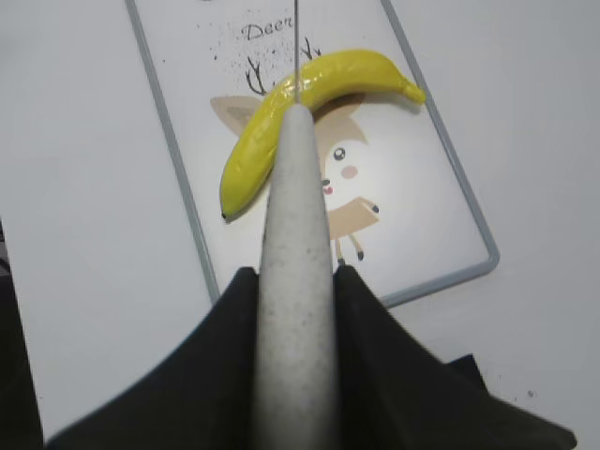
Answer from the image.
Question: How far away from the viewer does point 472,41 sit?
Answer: 0.404 meters

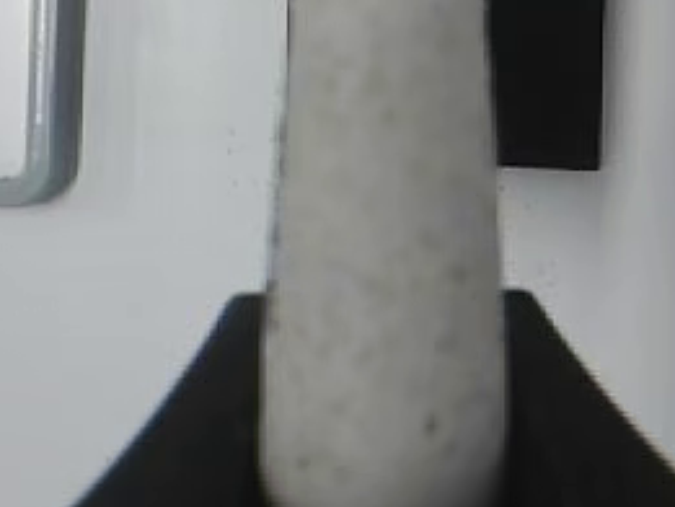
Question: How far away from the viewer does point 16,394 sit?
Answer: 0.349 meters

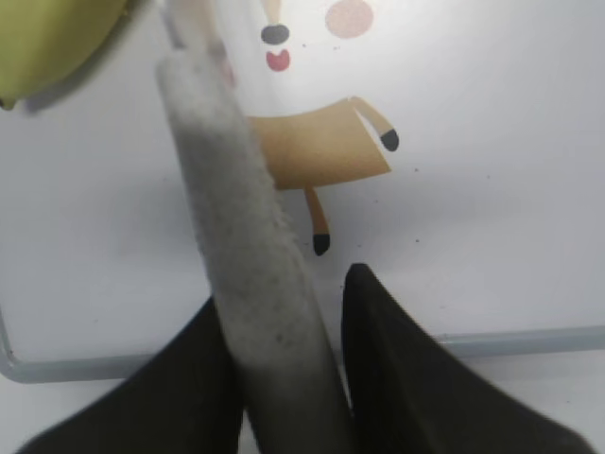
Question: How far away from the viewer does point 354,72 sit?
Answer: 0.135 meters

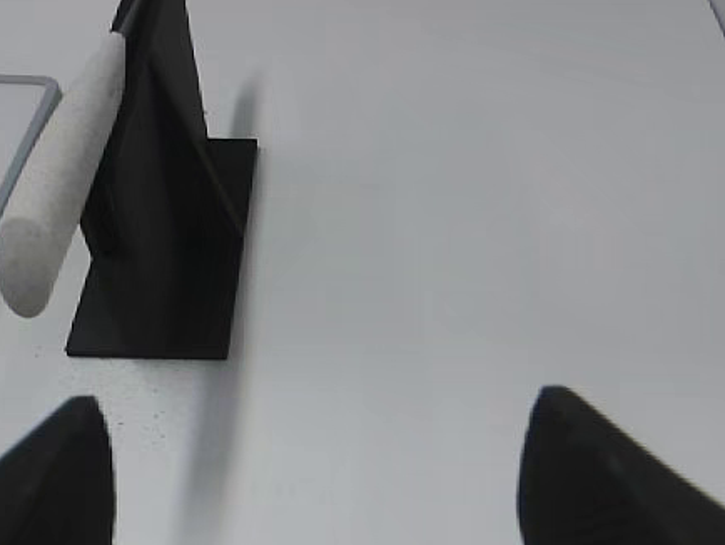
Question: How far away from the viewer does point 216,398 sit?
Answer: 0.385 meters

